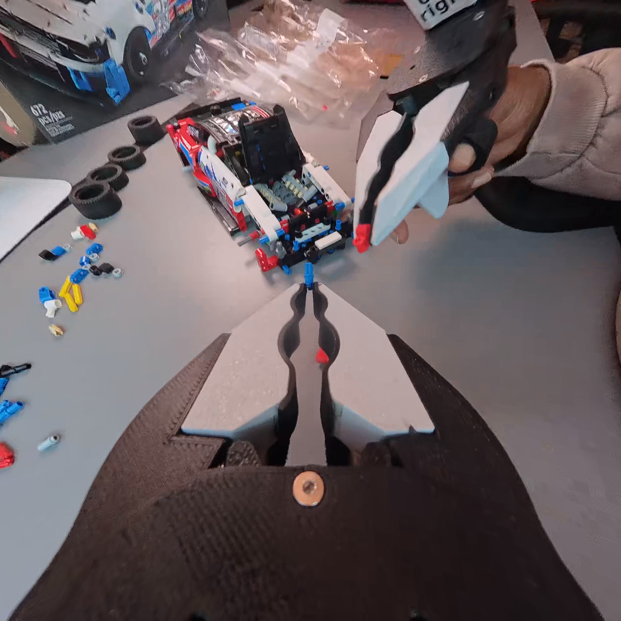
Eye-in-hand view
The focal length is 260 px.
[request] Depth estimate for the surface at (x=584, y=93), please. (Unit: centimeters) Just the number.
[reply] 20.0
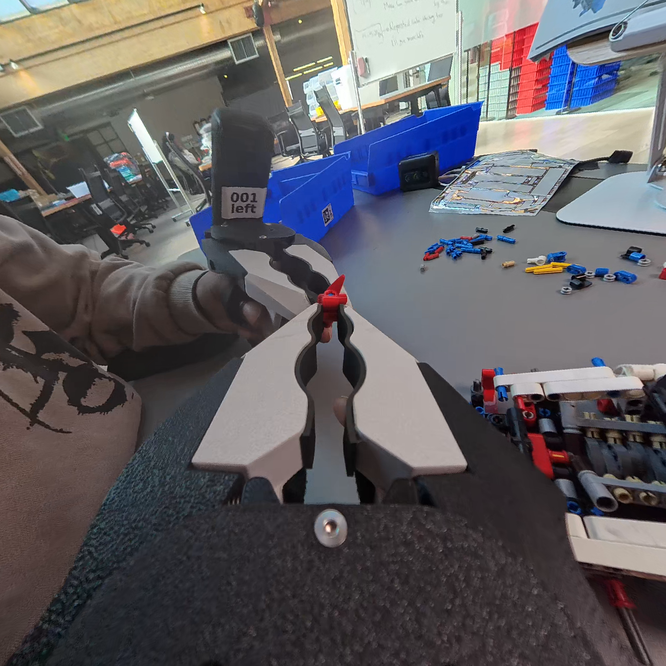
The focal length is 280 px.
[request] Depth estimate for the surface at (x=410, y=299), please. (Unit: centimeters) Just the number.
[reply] 31.4
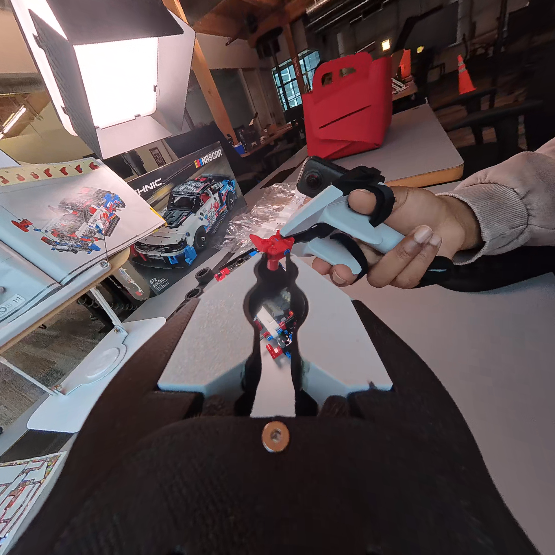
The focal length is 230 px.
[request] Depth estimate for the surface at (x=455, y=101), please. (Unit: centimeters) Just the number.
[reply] 110.5
